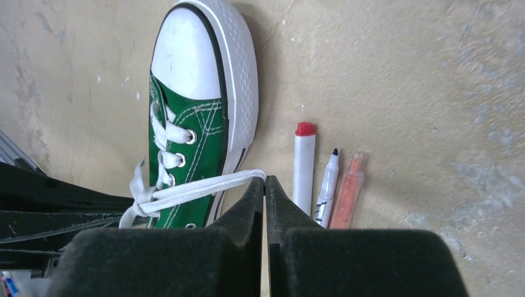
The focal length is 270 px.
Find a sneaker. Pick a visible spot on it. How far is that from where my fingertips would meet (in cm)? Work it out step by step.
Where the fingertips would meet: pixel (264, 180), depth ≈ 15.0 cm
Sneaker: pixel (203, 74), depth ≈ 15.6 cm
Ahead = object depth - fingertip depth = 15.6 - 15.0 = 0.6 cm
Right of the fingertips ≈ -3.6 cm
Down from the fingertips ≈ -6.1 cm
Distance = √(ahead² + right² + down²) = √(0.6² + (-3.6)² + (-6.1)²) = 7.1 cm
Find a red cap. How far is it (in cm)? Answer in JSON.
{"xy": [305, 130], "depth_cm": 16.5}
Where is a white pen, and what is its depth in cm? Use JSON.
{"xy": [325, 198], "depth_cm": 16.8}
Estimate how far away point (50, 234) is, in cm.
18.8
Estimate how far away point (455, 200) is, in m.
0.138
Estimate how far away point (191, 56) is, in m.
0.156
